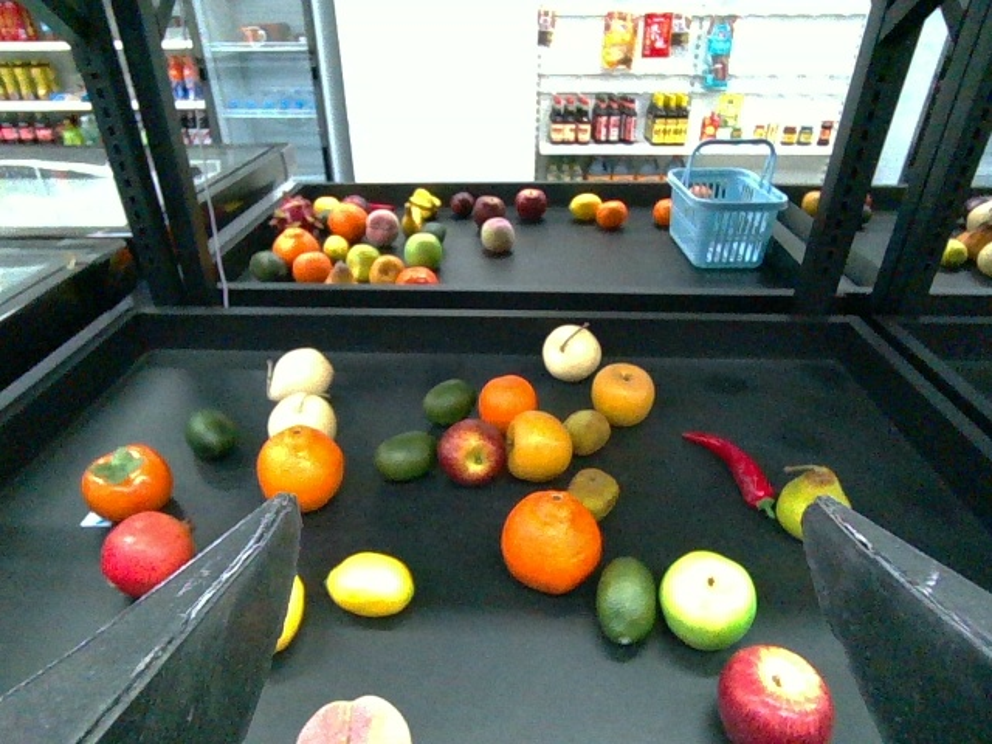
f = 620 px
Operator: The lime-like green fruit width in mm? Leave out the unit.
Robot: 56
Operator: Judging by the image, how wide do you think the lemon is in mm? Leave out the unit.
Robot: 59
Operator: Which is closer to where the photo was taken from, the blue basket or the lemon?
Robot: lemon
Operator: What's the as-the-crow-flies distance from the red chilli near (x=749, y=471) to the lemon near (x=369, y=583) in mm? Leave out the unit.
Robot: 457
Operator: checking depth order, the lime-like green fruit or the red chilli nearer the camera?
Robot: lime-like green fruit
